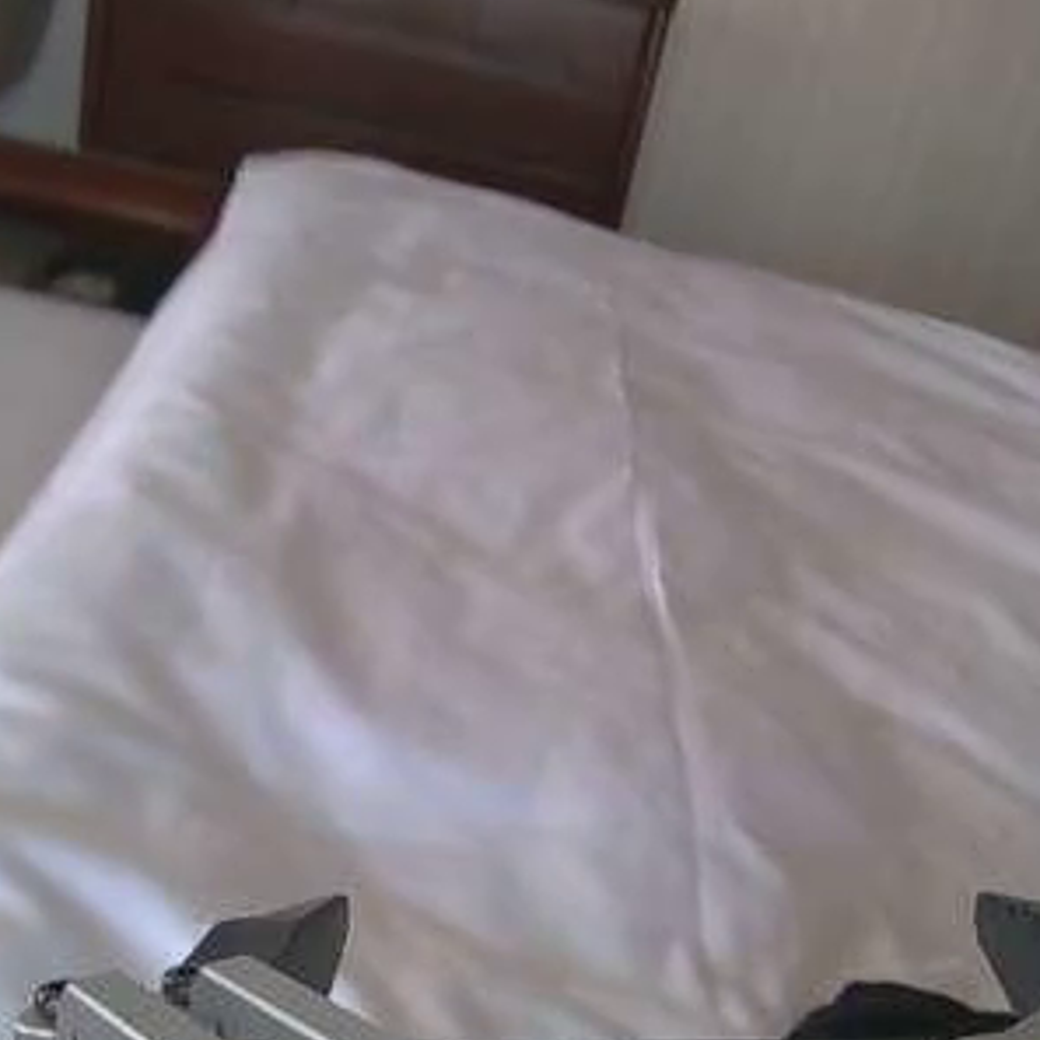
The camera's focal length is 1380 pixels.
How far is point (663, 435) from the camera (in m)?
0.92
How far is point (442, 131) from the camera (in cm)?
288.8
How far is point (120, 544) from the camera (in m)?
0.62
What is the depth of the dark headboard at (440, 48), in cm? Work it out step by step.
Real size ≈ 113.2 cm
Opposite edges: (94, 2), (653, 77)
Size in pixels = √((653 − 94)² + (77 − 2)²) = 564 px
Distance = focal length × real size ÷ size in pixels = 1380 × 113.2 ÷ 564 = 277.0 cm
